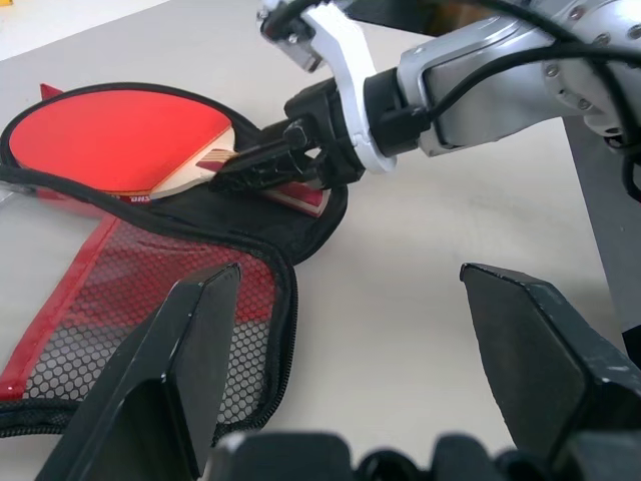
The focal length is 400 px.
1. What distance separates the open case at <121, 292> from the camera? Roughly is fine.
Maybe 21 centimeters.
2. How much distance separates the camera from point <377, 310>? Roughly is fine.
Somewhere near 23 centimeters.
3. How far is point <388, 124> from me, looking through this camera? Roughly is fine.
I'd estimate 21 centimeters.
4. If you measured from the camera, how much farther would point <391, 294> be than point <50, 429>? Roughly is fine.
Point <391, 294> is farther by 8 centimeters.
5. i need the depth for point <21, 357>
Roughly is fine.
That's 18 centimeters.
